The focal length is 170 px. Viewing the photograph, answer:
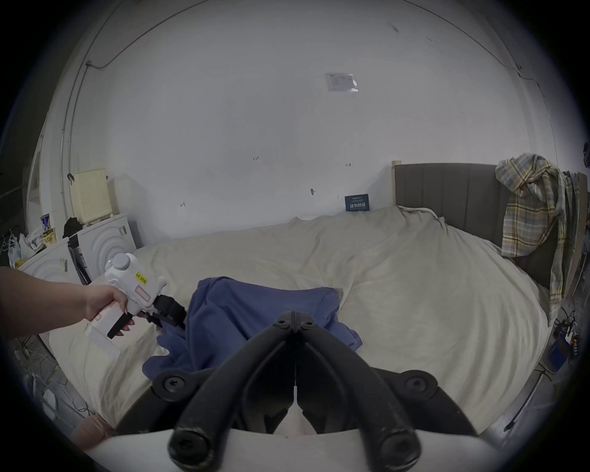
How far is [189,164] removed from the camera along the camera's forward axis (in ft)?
3.522

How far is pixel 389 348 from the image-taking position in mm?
231

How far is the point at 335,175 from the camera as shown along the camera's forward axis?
1119 millimetres

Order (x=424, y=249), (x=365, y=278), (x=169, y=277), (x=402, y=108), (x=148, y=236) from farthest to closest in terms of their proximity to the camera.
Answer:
1. (x=148, y=236)
2. (x=402, y=108)
3. (x=169, y=277)
4. (x=424, y=249)
5. (x=365, y=278)

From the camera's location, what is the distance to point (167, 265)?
2.243 feet

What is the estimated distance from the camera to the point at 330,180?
1130 millimetres

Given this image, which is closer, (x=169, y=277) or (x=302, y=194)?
(x=169, y=277)

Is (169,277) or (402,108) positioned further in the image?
(402,108)

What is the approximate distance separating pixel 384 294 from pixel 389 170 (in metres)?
1.069

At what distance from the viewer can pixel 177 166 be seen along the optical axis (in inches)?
42.20

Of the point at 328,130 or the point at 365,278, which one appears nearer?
the point at 365,278

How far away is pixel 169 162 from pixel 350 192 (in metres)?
1.396

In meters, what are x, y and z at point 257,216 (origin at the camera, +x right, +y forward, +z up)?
(-0.264, 1.203, 0.136)

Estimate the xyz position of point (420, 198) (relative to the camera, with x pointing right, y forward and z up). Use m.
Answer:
(0.675, 0.766, 0.204)

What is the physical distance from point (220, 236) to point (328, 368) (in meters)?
1.088

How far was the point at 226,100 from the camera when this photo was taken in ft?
3.055

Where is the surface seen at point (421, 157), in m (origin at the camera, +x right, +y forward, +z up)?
(0.997, 1.047, 0.621)

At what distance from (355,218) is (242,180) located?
777 millimetres

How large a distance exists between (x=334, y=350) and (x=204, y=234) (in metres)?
1.379

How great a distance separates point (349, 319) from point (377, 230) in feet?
1.627

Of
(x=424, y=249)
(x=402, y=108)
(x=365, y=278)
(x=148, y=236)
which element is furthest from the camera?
(x=148, y=236)

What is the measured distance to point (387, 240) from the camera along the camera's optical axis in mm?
584

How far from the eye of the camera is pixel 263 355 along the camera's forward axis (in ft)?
0.213
